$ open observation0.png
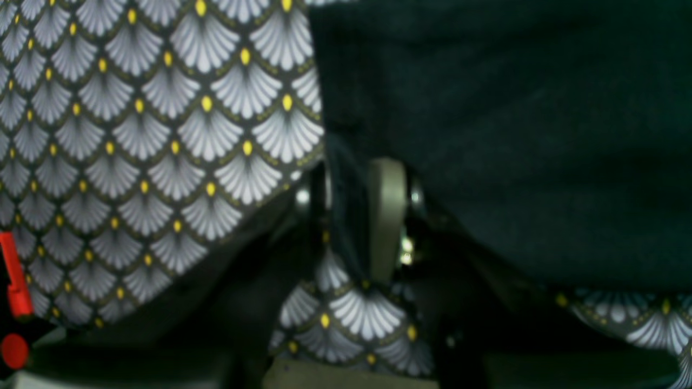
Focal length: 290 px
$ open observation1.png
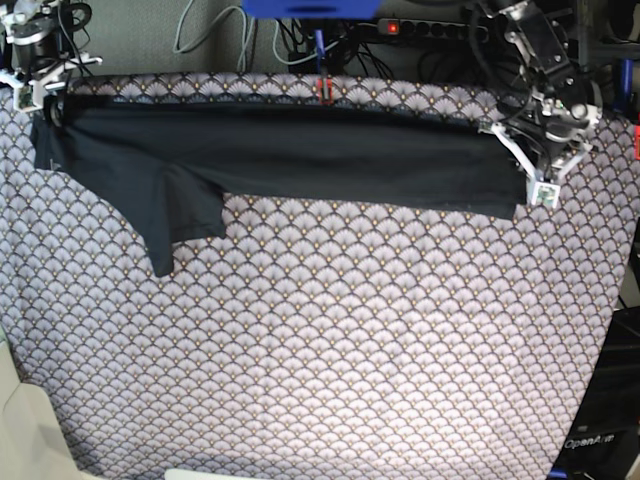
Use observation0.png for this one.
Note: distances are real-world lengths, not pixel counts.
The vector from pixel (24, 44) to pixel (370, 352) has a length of 0.230 metres.
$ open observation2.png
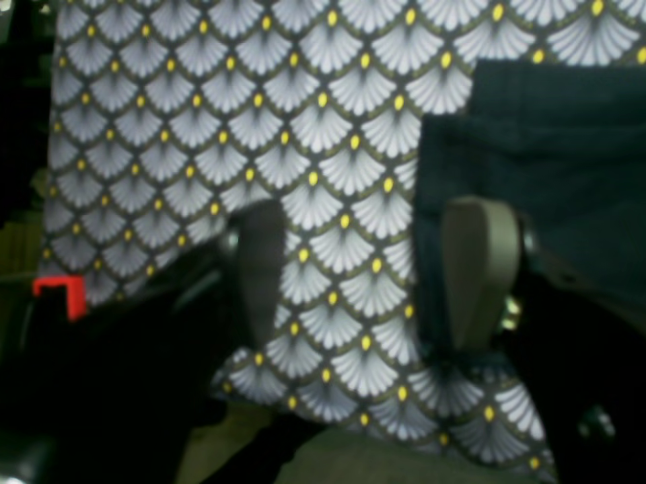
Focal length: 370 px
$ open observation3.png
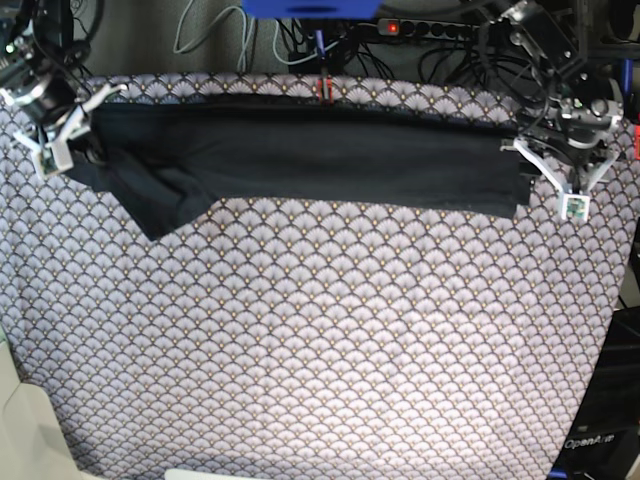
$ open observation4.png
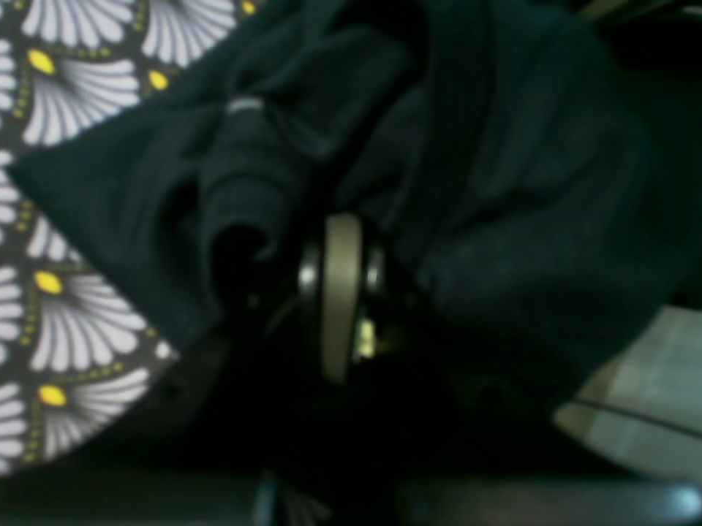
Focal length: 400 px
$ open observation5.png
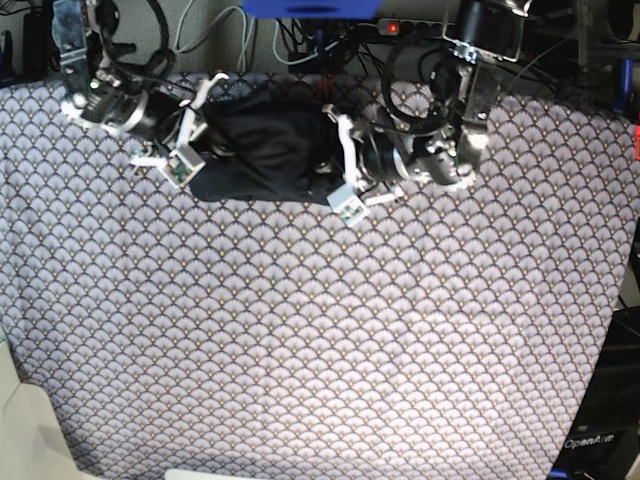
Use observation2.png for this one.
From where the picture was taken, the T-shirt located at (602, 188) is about 0.139 metres away.
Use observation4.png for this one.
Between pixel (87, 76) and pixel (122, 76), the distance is 0.007 metres.
